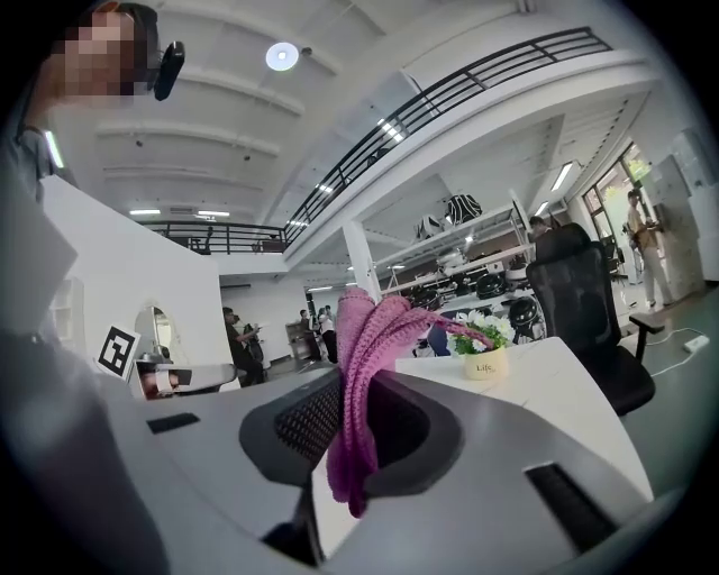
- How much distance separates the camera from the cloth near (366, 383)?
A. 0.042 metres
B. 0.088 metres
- B
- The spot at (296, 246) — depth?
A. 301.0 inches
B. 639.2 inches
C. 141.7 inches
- C
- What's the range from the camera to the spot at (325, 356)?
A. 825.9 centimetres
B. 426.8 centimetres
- B
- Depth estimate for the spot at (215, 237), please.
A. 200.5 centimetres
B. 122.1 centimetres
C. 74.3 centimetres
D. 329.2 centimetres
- D
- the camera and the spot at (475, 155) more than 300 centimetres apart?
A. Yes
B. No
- B
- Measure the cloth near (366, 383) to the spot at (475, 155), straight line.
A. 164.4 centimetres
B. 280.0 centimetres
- B
